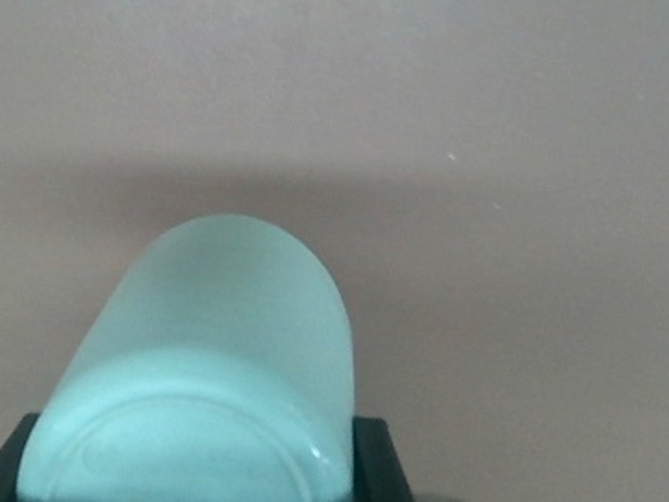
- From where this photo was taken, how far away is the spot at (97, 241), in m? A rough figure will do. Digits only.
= 0.33
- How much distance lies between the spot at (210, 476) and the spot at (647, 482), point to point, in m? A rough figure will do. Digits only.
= 0.34
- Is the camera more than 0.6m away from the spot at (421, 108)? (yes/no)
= no
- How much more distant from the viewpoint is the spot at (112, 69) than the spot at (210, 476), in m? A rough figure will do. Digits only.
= 0.19
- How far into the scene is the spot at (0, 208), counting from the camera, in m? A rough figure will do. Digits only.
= 0.33
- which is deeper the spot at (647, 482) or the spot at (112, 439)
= spot at (647, 482)
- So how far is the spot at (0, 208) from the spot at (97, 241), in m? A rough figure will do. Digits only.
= 0.05
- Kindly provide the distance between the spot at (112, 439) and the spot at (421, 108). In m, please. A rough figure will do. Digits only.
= 0.25
